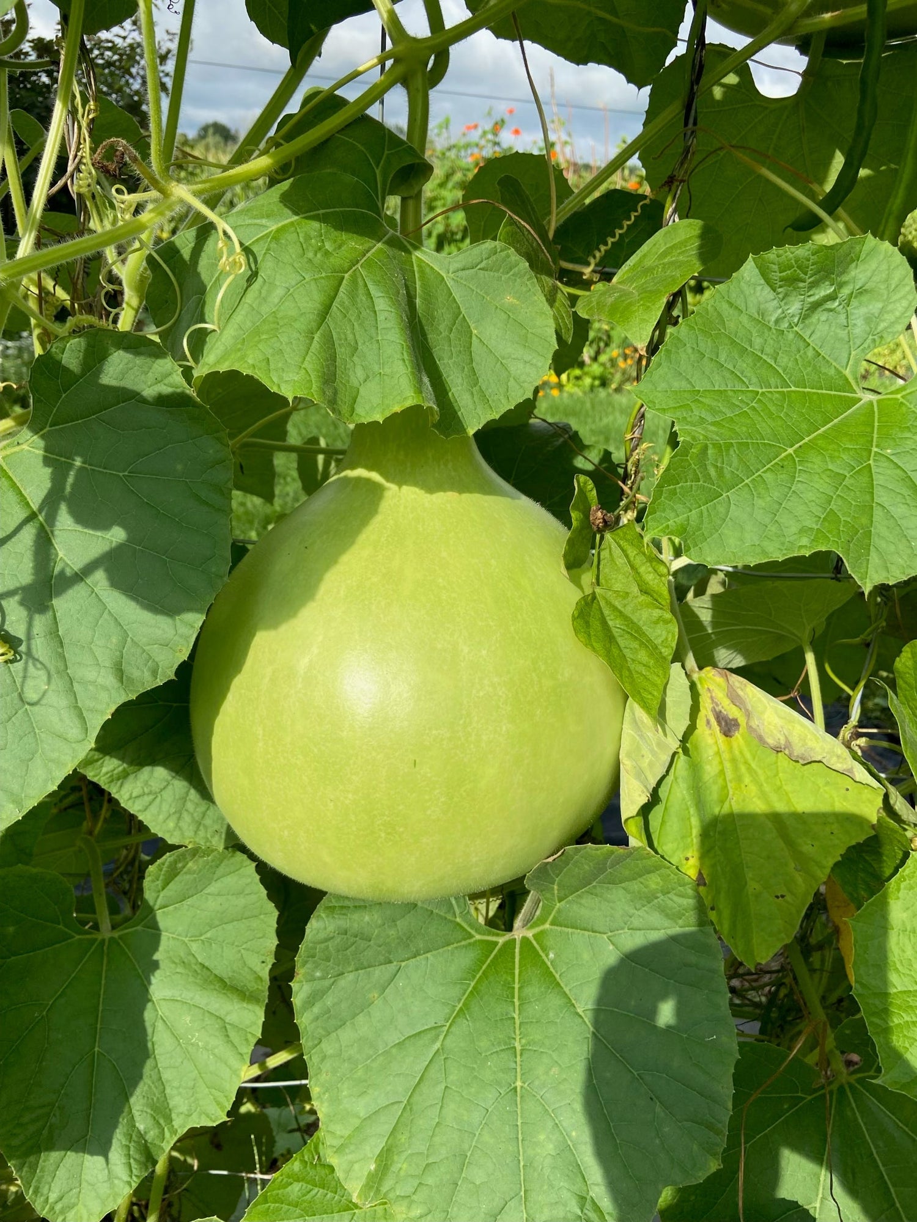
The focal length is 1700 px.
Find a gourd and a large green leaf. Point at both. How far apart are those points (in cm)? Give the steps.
Gourd: at (403, 678), depth ≈ 87.4 cm
Large green leaf: at (360, 304), depth ≈ 88.4 cm
Offset in the image plane ≈ 19.6 cm
Depth offset = 88.4 - 87.4 = 1.0 cm
Straight-line distance = √(offset in the image plane² + depth offset²) = √(19.6² + 1.0²) = 19.6 cm
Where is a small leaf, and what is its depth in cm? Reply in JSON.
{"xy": [758, 811], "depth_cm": 94.3}
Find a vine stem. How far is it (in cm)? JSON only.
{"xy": [814, 1006], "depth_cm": 107.8}
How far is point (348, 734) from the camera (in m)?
0.879
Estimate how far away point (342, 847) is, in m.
0.896
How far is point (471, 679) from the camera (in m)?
0.881
